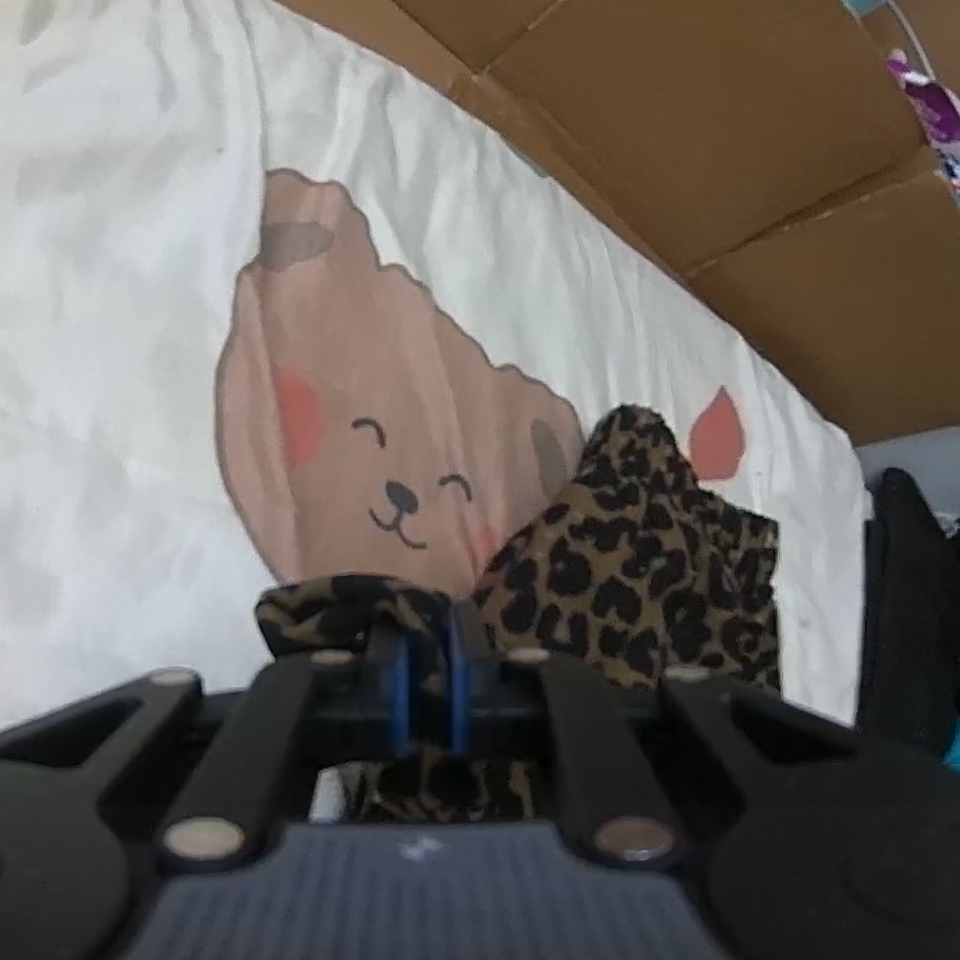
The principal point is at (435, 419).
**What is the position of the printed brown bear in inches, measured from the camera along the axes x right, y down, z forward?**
(-0.8, 0.0, 10.4)

